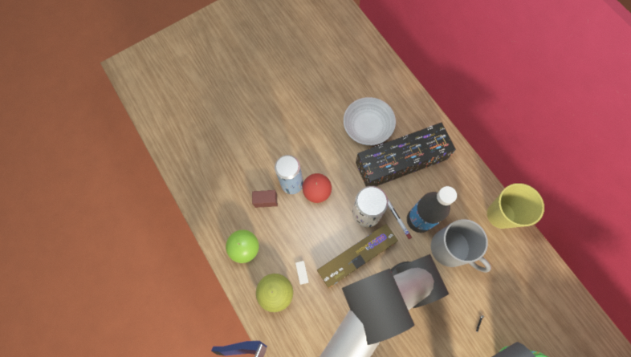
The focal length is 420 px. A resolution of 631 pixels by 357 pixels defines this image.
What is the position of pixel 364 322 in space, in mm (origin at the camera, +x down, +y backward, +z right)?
(180, -523, 62)

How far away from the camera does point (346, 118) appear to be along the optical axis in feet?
3.29

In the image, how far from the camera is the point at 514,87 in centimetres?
106.7

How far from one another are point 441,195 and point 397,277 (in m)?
0.18

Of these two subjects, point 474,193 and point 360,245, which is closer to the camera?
point 360,245

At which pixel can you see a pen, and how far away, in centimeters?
(399, 220), 94.4 centimeters

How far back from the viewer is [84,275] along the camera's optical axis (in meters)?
1.62

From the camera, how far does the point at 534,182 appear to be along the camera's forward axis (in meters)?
1.21

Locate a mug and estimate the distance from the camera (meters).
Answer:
(461, 245), 0.930 meters

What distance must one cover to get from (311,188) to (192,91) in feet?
1.38

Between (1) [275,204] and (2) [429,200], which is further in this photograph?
(1) [275,204]

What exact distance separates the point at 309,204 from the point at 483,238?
1.246 feet

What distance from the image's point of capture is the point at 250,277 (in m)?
0.92

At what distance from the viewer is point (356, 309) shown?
53.2cm

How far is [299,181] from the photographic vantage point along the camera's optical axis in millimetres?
907

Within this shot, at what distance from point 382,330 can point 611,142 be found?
0.72 meters

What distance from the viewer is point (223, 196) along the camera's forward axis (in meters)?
0.98

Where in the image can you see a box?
(357,255)

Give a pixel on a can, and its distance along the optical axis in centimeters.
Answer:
[369,206], 84.0 centimeters

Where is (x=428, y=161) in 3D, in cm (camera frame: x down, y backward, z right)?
(-3.8, -93.5, 25.3)

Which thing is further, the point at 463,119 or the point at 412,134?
the point at 463,119
